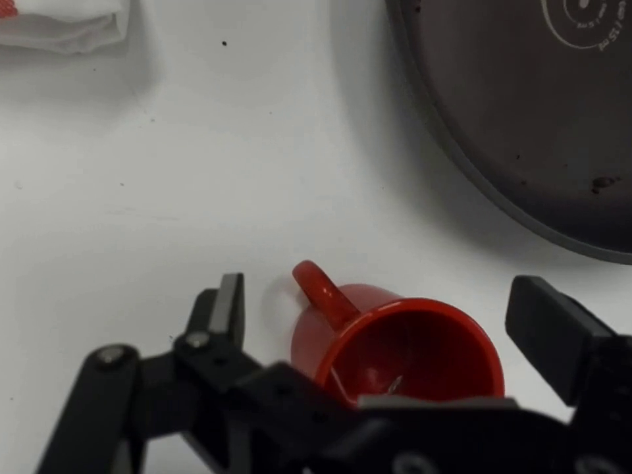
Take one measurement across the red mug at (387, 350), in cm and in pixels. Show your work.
Real size ≈ 10.6 cm
Opposite edges: (297, 322), (503, 387)
Size in pixels = √((503 − 297)² + (387 − 322)²) = 216 px
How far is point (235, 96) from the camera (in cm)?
27.4
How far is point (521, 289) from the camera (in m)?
0.15
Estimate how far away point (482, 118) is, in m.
0.29
